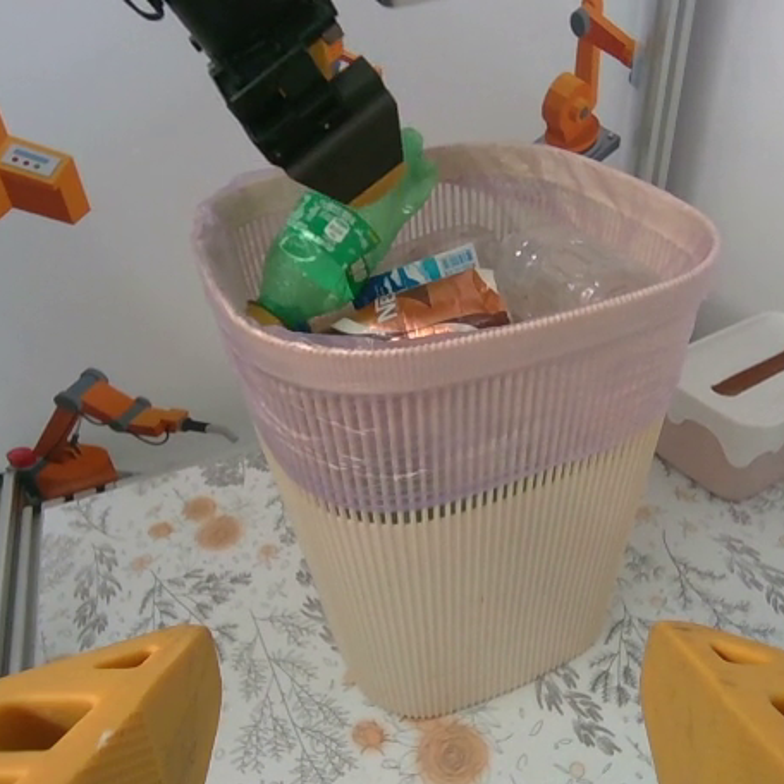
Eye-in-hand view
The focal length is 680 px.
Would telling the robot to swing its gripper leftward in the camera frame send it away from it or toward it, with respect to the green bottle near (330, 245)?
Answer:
toward it
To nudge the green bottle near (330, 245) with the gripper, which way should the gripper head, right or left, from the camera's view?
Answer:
left
